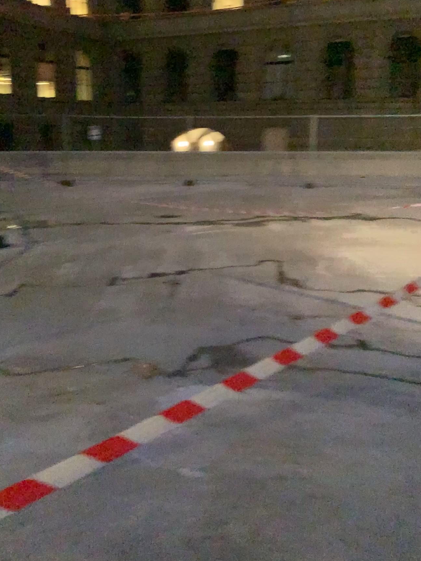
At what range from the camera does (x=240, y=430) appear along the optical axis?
9.46ft

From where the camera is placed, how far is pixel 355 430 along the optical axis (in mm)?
2870

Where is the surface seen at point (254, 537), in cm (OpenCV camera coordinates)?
(18, 104, 213)

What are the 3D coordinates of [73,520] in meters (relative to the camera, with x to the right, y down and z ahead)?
(-0.58, 1.02, 2.24)

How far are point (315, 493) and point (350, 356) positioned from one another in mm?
1495

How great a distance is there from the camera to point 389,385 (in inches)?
131

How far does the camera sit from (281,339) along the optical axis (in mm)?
4169

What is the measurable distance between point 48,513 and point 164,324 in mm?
2248

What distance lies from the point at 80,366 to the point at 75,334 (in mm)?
623

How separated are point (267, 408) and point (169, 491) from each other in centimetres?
89

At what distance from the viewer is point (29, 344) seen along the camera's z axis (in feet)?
13.4

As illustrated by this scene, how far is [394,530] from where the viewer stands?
84.8 inches

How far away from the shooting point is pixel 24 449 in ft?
8.94

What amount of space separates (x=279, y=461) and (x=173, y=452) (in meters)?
0.54

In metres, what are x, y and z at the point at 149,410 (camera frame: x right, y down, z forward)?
(-0.36, 0.77, 3.10)

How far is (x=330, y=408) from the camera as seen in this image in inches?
122

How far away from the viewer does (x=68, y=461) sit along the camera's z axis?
1052mm
